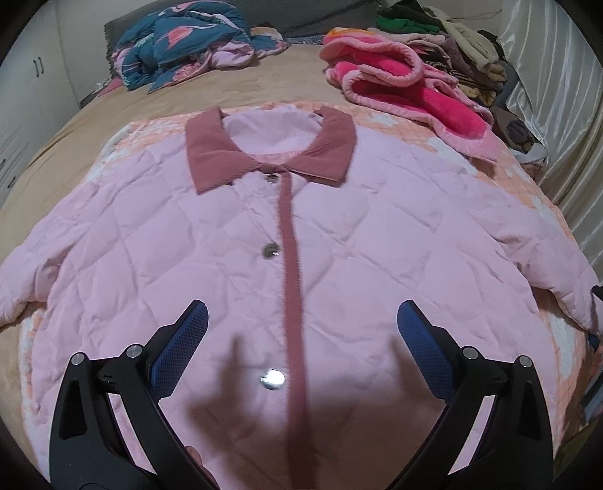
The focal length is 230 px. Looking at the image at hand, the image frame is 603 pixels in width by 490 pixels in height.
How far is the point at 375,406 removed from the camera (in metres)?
0.114

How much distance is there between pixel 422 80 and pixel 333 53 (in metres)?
0.271

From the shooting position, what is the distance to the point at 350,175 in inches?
9.73

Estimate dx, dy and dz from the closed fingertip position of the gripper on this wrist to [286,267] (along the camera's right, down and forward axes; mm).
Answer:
(-11, -14, 49)

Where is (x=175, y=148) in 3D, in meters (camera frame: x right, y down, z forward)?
(-0.169, -0.124, 0.263)

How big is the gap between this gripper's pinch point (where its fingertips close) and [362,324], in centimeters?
5.3

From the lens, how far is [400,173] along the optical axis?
0.825ft

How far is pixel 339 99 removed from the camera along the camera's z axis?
1.499ft

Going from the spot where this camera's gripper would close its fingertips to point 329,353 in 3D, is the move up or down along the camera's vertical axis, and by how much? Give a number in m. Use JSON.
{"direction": "down", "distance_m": 0.039}

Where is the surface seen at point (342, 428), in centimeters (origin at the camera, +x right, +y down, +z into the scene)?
(2.6, 11.6, 10.7)

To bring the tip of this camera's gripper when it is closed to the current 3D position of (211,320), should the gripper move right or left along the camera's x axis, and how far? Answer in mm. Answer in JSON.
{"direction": "left", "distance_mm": 64}

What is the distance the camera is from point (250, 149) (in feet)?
0.928

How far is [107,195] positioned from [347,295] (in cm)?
30.9

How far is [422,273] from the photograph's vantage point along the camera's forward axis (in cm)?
17.5

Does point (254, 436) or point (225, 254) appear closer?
point (254, 436)

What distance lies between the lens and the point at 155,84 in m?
0.627

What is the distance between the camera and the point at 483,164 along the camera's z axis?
329 millimetres

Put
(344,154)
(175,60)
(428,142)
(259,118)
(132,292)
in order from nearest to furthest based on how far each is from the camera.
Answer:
(132,292)
(344,154)
(259,118)
(428,142)
(175,60)

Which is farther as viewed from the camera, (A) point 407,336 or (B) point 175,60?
(B) point 175,60

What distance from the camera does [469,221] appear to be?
20.3cm

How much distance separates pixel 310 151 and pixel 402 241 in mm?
147

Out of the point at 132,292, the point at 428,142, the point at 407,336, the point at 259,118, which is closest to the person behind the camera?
the point at 407,336

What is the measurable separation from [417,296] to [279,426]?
0.137 meters

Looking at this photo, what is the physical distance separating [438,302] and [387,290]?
4.6 cm

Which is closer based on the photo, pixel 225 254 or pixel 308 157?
pixel 225 254

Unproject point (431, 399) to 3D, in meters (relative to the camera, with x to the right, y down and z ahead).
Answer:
(0.089, 0.109, 0.112)

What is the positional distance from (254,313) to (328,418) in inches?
3.49
